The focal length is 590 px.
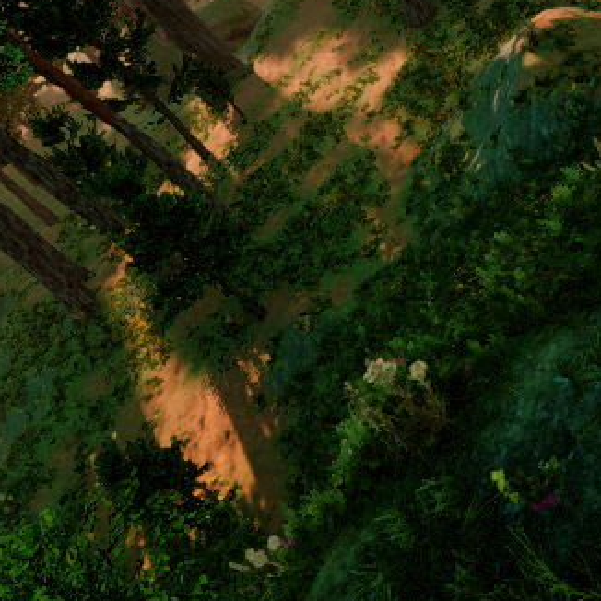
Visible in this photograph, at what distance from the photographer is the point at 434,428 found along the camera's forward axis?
412 centimetres

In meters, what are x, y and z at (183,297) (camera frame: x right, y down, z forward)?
(-2.84, -0.21, 16.04)

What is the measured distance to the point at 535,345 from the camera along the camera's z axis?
4.24 meters

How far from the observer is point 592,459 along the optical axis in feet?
9.61

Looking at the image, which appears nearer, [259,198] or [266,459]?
[266,459]

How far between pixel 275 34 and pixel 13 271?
754 inches

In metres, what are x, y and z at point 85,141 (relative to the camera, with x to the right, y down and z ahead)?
(-7.34, -5.76, 21.71)

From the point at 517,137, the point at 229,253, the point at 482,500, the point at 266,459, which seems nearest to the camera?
the point at 482,500

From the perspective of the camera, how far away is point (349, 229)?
710 inches

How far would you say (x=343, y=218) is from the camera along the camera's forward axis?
18.7 m

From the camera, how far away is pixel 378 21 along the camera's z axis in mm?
25313

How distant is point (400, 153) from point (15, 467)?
52.1 feet

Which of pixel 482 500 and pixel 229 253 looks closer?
pixel 482 500

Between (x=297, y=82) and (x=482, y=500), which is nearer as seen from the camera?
(x=482, y=500)

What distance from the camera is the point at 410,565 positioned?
3.16m

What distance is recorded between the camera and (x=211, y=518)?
15.5 m

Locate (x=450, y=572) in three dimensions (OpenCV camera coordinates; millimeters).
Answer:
(734, 1257, 2931)

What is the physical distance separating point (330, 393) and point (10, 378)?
1832cm

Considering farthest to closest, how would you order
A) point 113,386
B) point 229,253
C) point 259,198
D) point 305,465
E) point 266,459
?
point 259,198
point 113,386
point 229,253
point 266,459
point 305,465

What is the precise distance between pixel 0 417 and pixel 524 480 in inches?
1081

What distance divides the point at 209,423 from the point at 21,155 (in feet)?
30.8

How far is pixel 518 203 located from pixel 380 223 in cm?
589

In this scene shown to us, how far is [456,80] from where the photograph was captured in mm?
17919
